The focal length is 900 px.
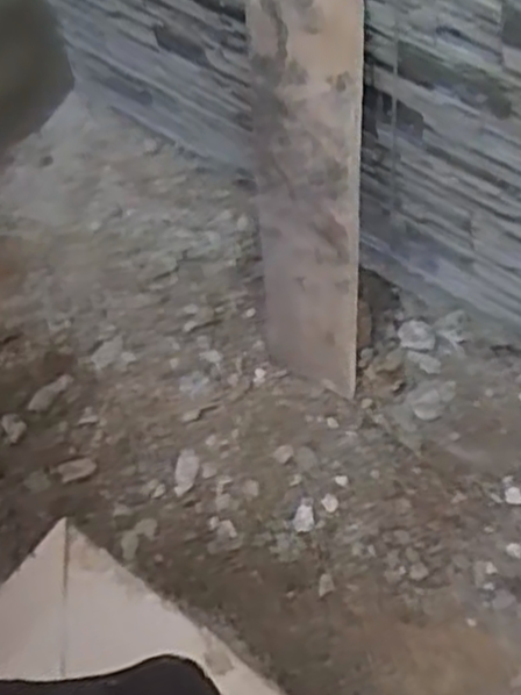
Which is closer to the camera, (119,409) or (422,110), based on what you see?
(422,110)

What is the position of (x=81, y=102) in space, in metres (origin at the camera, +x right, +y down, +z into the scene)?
(-0.185, -0.255, 0.938)

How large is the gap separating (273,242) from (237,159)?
133 millimetres

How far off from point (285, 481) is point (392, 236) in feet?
0.765

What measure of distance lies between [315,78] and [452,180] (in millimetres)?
127

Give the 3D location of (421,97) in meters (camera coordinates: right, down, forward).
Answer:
(0.112, -0.174, 0.613)

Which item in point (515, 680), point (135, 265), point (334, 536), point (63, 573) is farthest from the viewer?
point (135, 265)

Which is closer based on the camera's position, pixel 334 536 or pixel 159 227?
pixel 334 536

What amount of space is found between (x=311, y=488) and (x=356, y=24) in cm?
39.1

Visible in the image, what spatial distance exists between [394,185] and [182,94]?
23.0 cm

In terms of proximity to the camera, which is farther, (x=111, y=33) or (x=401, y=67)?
(x=111, y=33)

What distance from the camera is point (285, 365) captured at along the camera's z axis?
2.718ft

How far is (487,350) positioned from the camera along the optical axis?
801 millimetres

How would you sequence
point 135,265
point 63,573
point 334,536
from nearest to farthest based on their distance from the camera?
1. point 63,573
2. point 334,536
3. point 135,265

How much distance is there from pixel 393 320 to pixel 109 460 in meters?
0.283

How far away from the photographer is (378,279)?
0.838 m

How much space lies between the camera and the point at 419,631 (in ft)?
2.380

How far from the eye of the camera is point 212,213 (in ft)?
2.914

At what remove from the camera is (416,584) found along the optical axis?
2.441ft

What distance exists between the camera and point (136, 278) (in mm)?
876

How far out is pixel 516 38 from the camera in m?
0.517

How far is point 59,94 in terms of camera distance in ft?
3.107

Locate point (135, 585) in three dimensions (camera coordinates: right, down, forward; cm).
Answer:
(-7.9, 15.1, 59.1)
